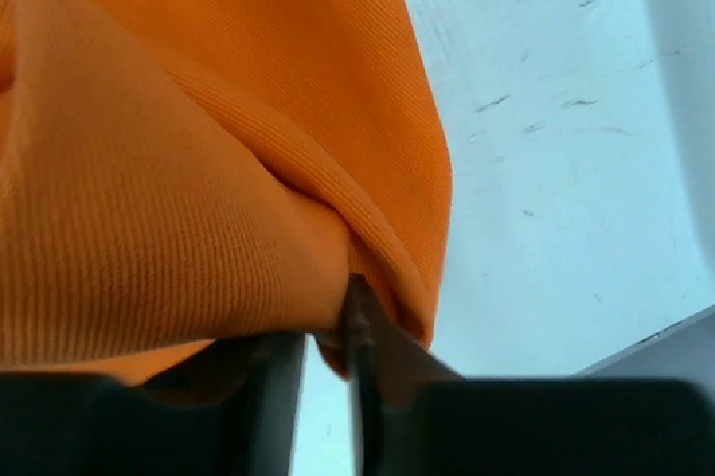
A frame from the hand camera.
Q1. Based on this wrist cam shot, is the orange cloth near (93,207) left of where the TCP is now? Return a boolean.
A1. True

Q2. From this vantage point, how far off is the orange cloth near (93,207)?
A2. 8.9cm.

